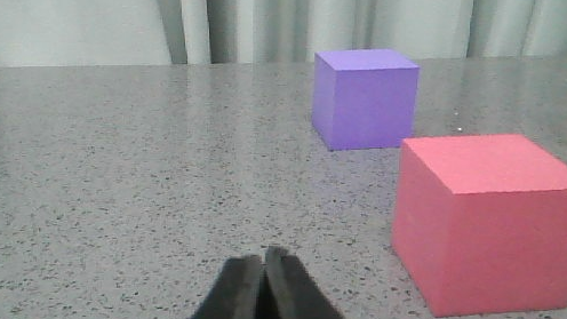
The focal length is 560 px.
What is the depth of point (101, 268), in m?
0.271
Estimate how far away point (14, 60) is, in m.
0.623
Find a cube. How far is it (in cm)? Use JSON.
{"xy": [494, 214], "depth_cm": 22.1}
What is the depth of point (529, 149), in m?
0.256
